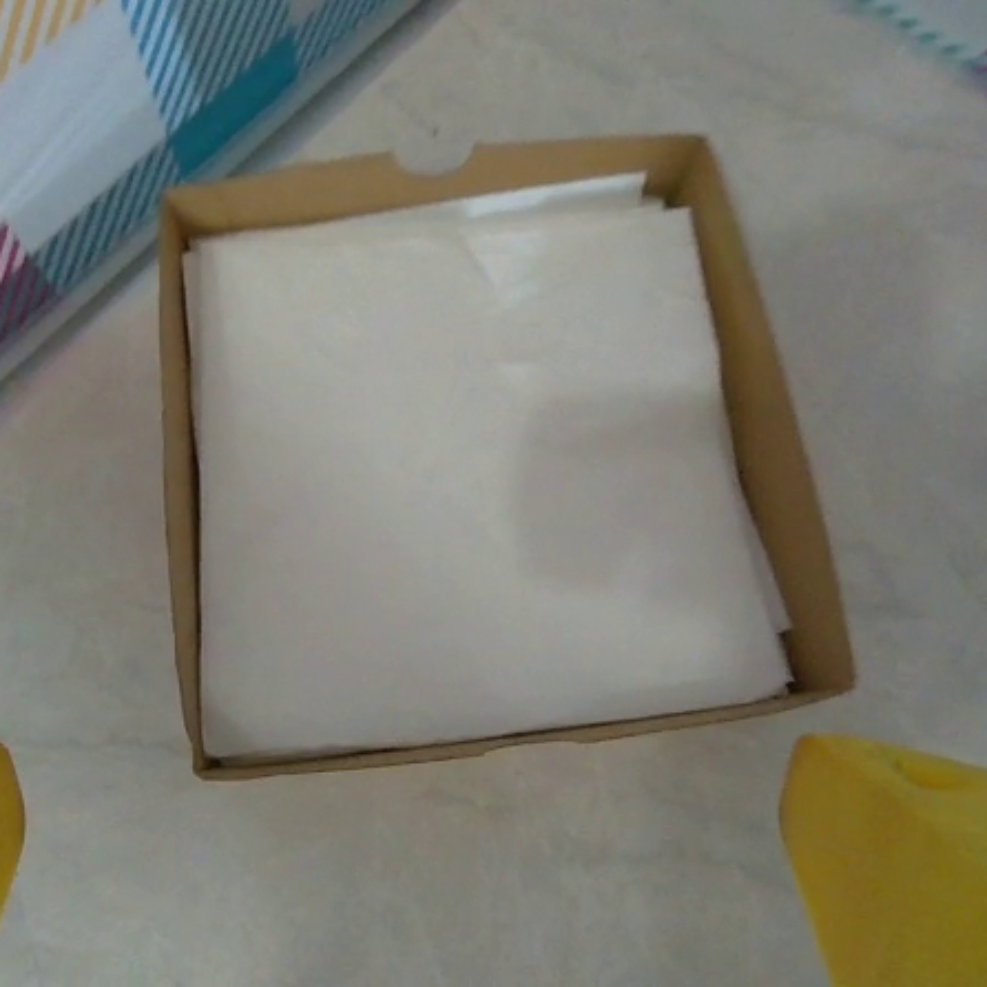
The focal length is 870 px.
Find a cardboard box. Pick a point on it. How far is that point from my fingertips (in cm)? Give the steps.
Where the fingertips would meet: pixel (399, 787), depth ≈ 9.3 cm
Cardboard box: pixel (678, 162), depth ≈ 34.2 cm
Forward = object depth - fingertip depth = 34.2 - 9.3 = 24.9 cm
Right of the fingertips ≈ 11.2 cm
Down from the fingertips ≈ -15.2 cm
Straight-line distance = sqrt(forward^2 + right^2 + down^2) = sqrt(24.9^2 + 11.2^2 + (-15.2)^2) = 31.2 cm
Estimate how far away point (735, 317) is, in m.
0.33
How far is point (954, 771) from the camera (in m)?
0.08
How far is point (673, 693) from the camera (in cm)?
29.9
